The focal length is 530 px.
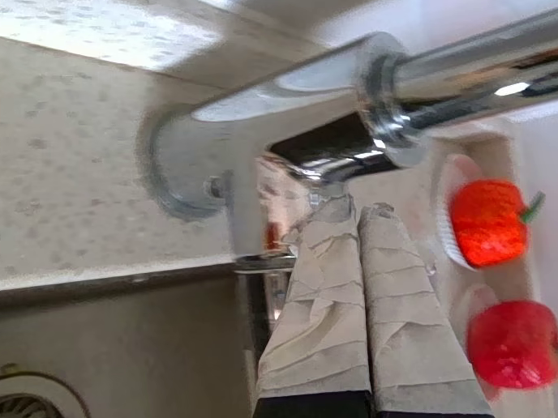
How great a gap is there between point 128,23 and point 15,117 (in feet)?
0.165

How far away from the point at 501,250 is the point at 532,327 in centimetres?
6.7

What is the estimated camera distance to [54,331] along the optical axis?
400 mm

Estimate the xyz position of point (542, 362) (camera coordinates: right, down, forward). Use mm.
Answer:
(209, 122, 403)

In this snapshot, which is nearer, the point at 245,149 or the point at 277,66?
the point at 245,149

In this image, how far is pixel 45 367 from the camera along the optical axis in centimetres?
39.3

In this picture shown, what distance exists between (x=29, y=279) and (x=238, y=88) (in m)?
0.099

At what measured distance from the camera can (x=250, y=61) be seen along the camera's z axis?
0.235 m

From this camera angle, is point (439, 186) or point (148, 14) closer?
point (148, 14)

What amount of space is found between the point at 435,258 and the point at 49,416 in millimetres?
327

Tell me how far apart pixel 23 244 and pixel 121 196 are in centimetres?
4.2

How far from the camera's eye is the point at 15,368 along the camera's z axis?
0.378 m

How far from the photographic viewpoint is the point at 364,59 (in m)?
0.164

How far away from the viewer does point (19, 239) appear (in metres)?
0.178

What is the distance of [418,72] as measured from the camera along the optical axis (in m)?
0.159

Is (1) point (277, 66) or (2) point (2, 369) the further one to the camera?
(2) point (2, 369)

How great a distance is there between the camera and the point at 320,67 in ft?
0.568

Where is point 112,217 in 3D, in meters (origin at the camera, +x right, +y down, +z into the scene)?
(-0.064, 0.004, 0.205)

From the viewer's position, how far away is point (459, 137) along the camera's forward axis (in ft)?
1.509

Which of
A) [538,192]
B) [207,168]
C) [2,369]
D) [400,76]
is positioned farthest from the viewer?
[538,192]

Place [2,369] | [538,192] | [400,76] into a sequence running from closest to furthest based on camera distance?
[400,76] < [2,369] < [538,192]

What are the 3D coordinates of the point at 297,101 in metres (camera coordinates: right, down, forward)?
(0.006, -0.036, 0.179)
